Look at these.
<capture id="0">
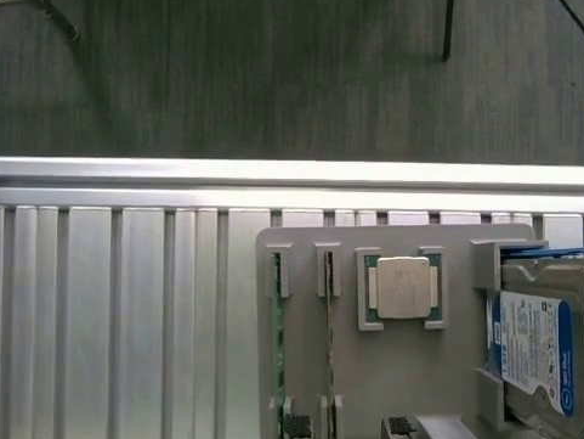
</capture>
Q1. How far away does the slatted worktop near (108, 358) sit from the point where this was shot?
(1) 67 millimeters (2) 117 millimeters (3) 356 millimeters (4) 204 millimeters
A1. 3

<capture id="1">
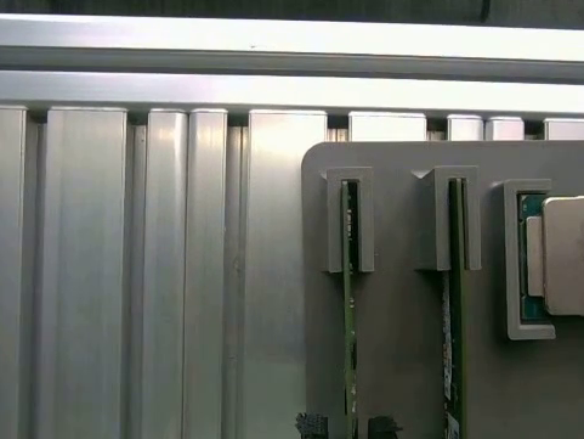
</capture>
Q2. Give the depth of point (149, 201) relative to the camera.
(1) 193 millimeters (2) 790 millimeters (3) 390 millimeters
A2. 1

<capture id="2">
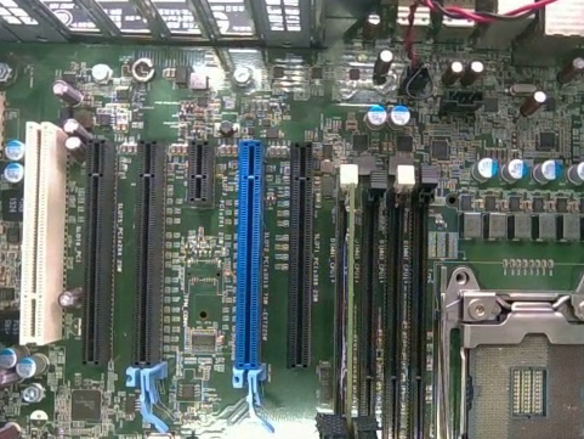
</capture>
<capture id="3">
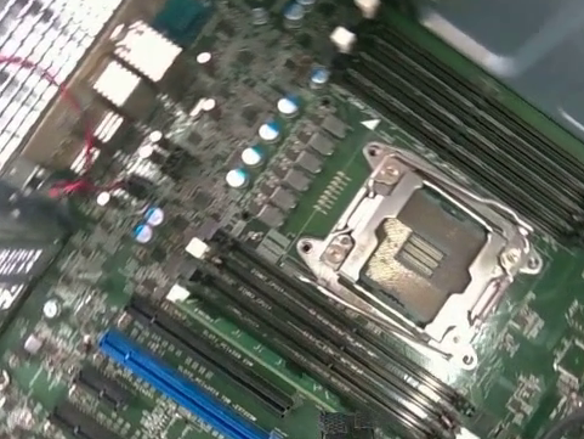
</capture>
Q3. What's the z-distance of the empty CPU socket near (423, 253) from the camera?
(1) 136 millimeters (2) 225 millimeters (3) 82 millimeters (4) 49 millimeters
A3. 2

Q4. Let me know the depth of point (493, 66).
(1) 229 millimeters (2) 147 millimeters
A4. 1

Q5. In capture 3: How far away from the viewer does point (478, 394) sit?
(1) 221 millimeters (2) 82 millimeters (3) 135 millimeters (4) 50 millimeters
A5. 1

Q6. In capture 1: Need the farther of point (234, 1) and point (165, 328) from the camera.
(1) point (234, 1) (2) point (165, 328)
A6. 1

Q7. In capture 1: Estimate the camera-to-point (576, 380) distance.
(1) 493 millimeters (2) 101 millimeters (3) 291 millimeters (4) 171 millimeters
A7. 4

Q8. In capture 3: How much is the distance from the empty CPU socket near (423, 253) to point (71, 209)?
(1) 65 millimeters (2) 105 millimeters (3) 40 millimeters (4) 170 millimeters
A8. 4

